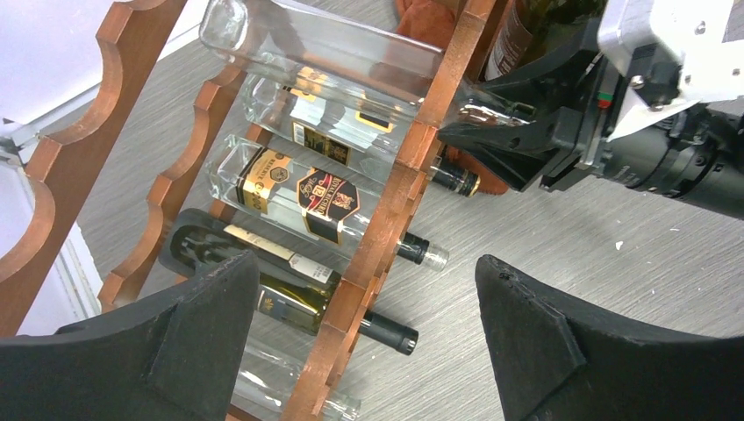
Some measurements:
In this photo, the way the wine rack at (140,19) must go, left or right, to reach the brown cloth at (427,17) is right.
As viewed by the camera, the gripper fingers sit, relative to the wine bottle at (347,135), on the right.
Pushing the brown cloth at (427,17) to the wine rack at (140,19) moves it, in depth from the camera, closer
